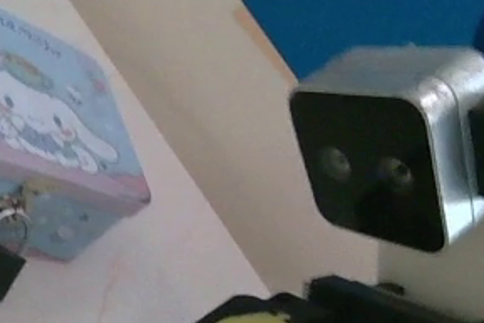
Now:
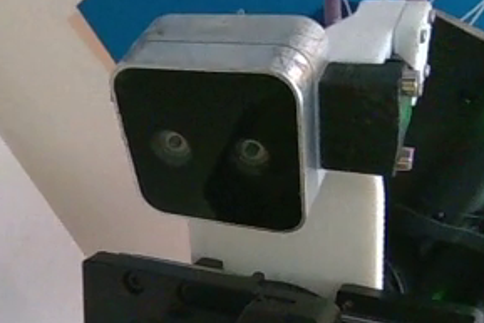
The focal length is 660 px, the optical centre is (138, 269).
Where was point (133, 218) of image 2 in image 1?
[293, 216]
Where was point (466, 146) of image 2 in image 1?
moved
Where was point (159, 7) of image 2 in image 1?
out of view
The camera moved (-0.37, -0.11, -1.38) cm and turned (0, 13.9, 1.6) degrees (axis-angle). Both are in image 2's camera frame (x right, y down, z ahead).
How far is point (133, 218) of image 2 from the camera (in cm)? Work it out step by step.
Match in image 1: (293, 216)
Lens distortion: small
Corrected for the turn = (293, 216) rotated by (0, -13.9, -1.6) degrees = (129, 215)
Disparity in x = 129 - 133 = -4 px, too small to triangulate
Estimated depth ≈ 71.6 cm
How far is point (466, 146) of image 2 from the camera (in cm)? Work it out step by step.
Match in image 1: it moved, so can't triangulate
Estimated depth ≈ 19.6 cm
